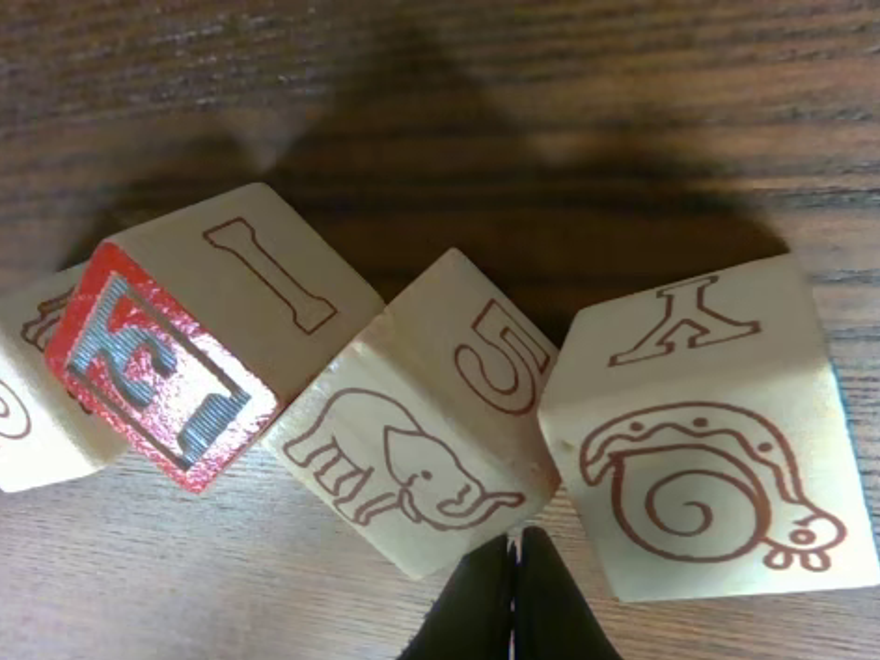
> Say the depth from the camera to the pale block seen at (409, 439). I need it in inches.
3.0
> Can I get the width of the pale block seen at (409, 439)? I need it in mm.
38
